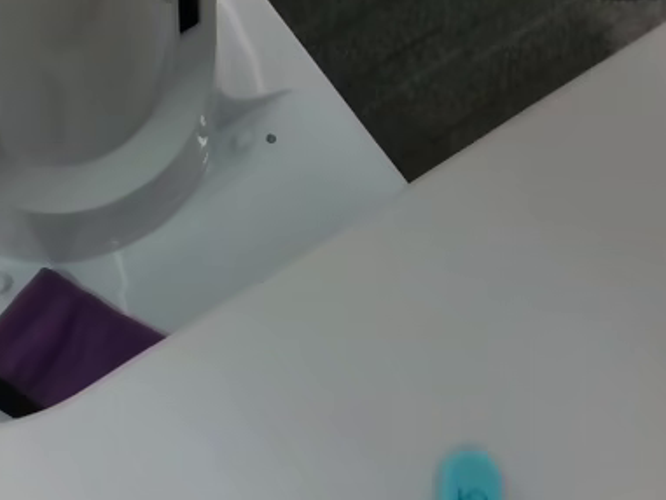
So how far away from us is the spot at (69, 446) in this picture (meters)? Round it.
0.24 m
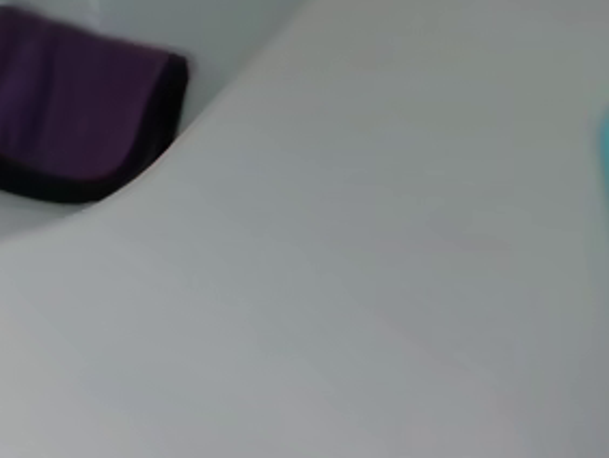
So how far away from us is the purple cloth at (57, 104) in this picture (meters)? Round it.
0.76 m
